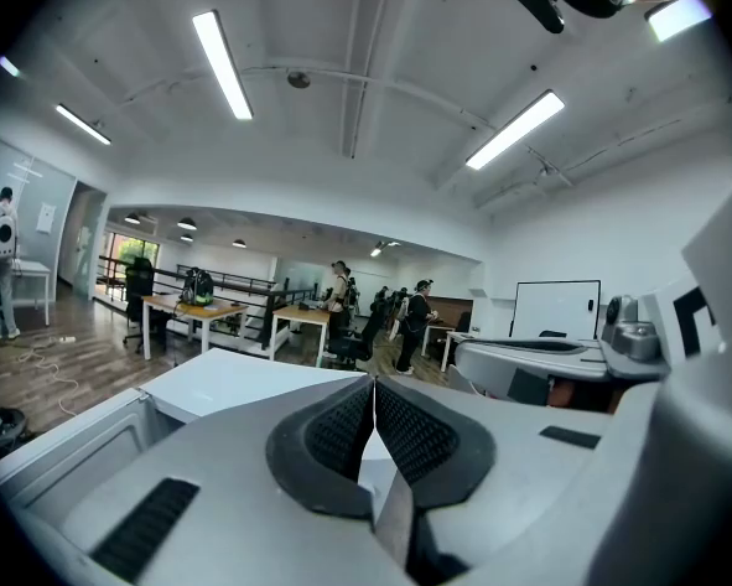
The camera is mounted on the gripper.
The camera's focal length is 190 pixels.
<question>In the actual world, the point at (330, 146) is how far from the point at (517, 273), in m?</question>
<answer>About 3.73 metres.</answer>
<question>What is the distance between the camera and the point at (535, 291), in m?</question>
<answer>Looks like 2.07 metres.</answer>
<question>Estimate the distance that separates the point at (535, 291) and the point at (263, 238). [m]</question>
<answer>My estimate is 5.64 metres.</answer>
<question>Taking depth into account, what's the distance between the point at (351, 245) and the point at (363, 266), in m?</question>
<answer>Just about 0.63 metres.</answer>
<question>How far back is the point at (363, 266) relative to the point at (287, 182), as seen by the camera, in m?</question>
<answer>That's about 2.23 metres.</answer>
